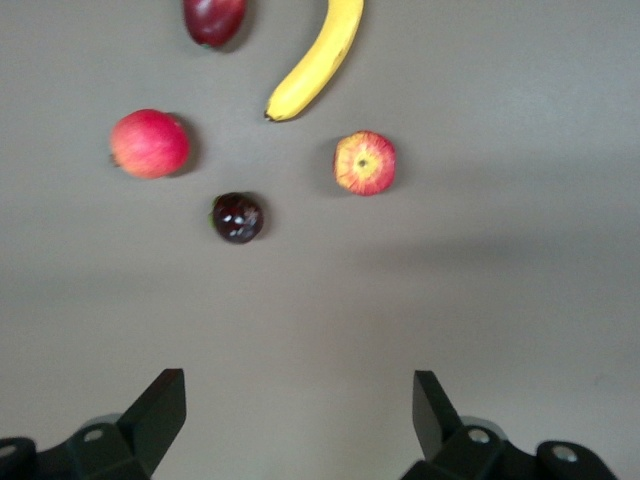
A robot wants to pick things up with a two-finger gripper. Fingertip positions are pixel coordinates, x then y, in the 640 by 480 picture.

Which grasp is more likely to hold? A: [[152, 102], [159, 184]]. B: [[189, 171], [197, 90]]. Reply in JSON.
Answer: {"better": "A", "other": "slips"}

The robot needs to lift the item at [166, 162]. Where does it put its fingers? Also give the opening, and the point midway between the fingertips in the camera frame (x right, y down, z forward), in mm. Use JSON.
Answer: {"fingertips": [[150, 102], [156, 184]], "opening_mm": 90, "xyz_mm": [-192, -113, 435]}

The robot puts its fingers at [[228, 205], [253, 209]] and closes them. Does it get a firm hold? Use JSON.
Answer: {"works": false, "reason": "too_narrow"}

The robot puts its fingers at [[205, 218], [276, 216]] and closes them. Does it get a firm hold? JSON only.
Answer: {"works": true}

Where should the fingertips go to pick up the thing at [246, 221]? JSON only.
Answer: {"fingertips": [[219, 185], [259, 243]]}

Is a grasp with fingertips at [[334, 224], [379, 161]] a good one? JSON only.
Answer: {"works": false, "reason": "finger_hits_object"}

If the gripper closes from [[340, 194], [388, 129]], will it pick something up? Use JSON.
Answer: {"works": true}

